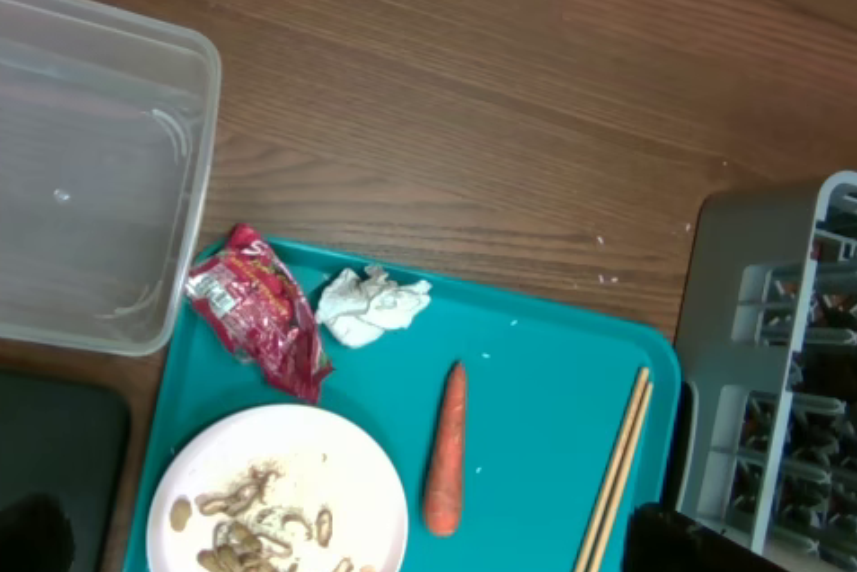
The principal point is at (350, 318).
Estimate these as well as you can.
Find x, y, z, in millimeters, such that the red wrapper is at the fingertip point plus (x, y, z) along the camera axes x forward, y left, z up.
311, 71, 49
